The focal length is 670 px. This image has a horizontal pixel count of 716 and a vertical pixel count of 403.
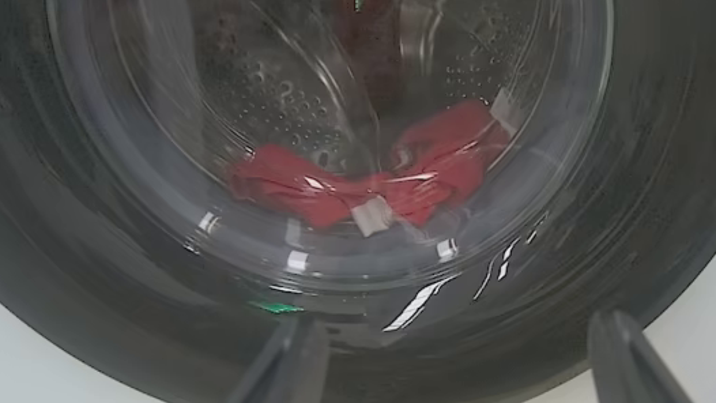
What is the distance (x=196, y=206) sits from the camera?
471 millimetres

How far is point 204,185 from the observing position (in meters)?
0.47

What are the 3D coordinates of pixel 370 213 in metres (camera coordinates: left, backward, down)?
(-0.011, -0.488, 0.009)

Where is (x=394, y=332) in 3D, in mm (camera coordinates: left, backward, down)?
(-26, -464, 93)

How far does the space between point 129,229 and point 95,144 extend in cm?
5.6

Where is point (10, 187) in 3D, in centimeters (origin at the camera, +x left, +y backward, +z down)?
(19.4, -40.7, -0.7)

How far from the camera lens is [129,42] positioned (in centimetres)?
42.8

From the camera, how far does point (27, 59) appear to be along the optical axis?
39.7 cm

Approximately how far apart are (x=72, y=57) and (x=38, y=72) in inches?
0.85

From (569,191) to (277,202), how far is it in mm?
202

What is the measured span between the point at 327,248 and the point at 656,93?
24.3 cm

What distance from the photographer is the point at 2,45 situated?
0.39 meters

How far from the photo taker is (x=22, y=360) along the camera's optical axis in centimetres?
48.1

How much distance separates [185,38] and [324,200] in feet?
0.45

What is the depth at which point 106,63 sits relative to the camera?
0.43 m

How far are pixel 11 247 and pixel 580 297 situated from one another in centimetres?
34.7

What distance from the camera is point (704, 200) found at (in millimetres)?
378

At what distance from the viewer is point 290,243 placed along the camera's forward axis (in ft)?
1.59
